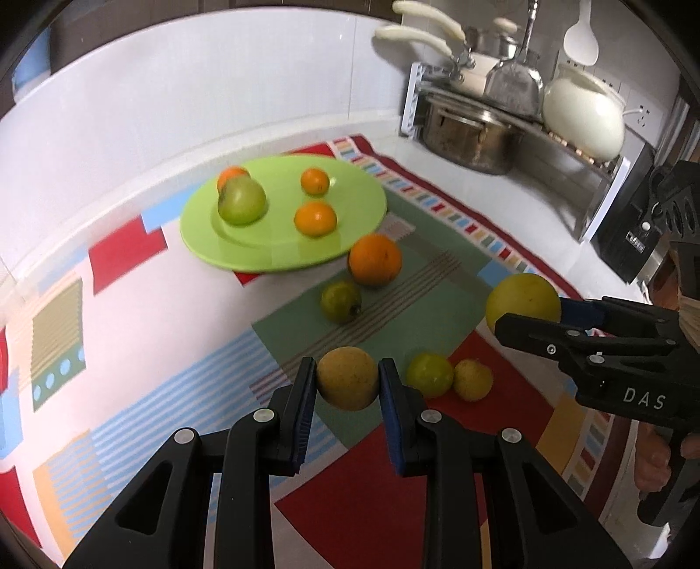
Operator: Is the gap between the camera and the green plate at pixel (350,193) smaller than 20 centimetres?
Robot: No
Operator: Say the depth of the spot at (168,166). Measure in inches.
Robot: 10.1 inches
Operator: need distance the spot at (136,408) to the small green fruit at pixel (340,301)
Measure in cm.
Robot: 17.2 centimetres
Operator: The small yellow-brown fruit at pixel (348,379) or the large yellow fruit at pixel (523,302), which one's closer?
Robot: The small yellow-brown fruit
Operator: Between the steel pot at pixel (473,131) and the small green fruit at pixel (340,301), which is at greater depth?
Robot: The steel pot
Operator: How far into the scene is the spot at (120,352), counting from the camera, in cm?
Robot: 16.1 centimetres
